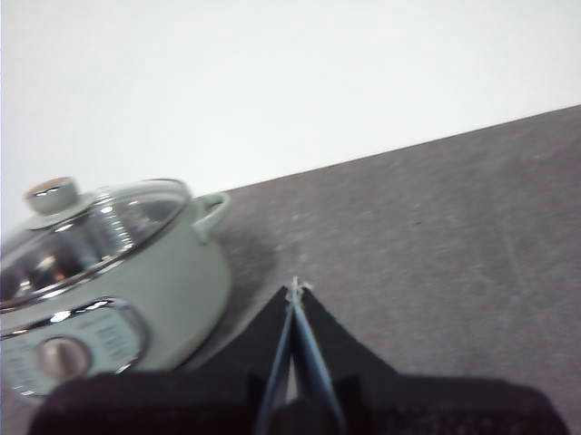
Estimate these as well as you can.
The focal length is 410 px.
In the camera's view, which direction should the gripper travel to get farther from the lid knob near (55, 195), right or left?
right
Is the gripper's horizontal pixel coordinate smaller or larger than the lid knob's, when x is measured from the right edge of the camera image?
smaller
